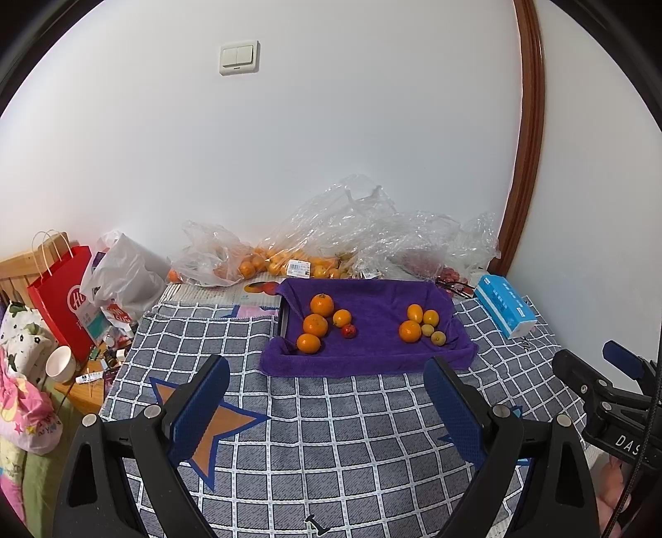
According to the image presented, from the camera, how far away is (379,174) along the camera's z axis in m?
0.560

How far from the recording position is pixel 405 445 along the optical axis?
0.269m

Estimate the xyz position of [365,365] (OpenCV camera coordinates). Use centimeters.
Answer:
(5.6, 11.4, 35.9)

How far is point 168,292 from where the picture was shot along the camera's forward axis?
49.9cm

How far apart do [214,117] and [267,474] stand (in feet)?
2.152

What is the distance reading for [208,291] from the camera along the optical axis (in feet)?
1.676

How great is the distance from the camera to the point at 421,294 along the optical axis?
0.518 metres

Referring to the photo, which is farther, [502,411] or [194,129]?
[194,129]

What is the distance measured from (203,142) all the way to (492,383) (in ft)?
2.484

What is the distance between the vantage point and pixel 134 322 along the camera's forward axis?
505 millimetres

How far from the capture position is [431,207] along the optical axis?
0.617 metres

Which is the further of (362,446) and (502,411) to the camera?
(362,446)

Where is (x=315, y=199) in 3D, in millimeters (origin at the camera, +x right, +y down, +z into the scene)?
(-23, -182, 506)

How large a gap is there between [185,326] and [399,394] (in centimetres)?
38.7

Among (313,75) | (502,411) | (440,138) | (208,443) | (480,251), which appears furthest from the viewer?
(480,251)

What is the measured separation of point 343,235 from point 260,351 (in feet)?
1.045

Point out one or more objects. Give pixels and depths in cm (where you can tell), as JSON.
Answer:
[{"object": "blue tissue pack", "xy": [505, 304], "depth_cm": 43.9}, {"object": "purple towel", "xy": [377, 348], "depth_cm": 41.2}, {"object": "red paper bag", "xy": [66, 298]}, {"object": "small red fruit", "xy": [348, 330], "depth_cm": 42.2}]

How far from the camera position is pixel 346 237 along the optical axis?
0.569 metres
